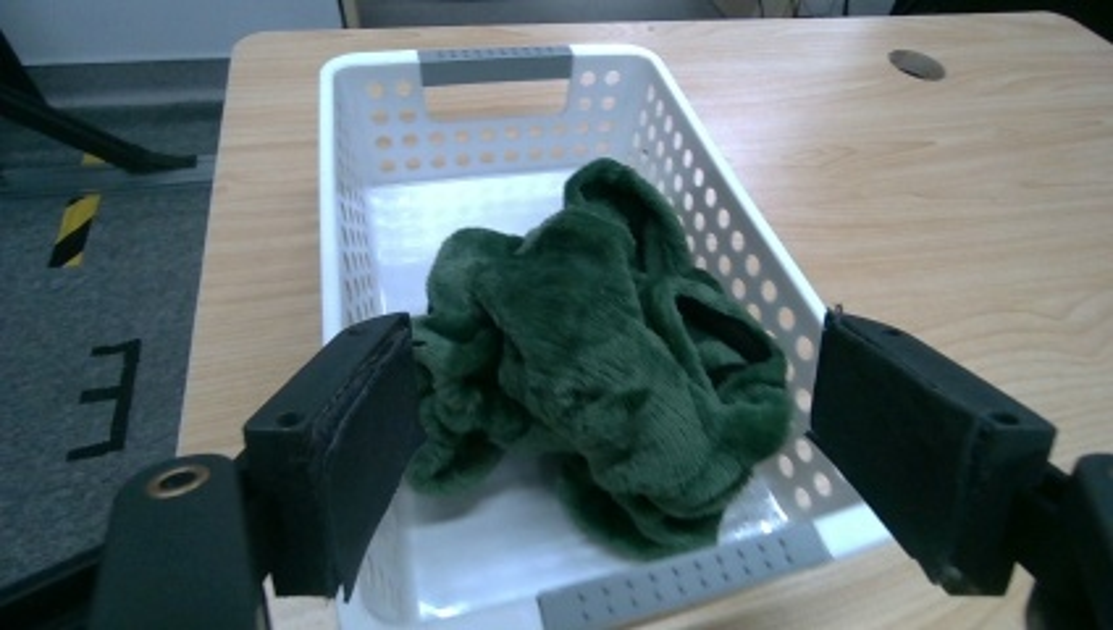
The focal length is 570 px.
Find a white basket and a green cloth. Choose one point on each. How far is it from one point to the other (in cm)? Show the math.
White basket: pixel (476, 557), depth: about 21.3 cm
Green cloth: pixel (597, 360), depth: about 17.5 cm
Offset across the image: about 8.8 cm
Depth offset = 21.3 - 17.5 = 3.8 cm
Straight-line distance = sqrt(offset across the image^2 + depth offset^2) = sqrt(8.8^2 + 3.8^2) = 9.6 cm
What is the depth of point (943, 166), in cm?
40.2
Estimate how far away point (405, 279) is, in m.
0.289
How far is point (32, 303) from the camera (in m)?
0.971
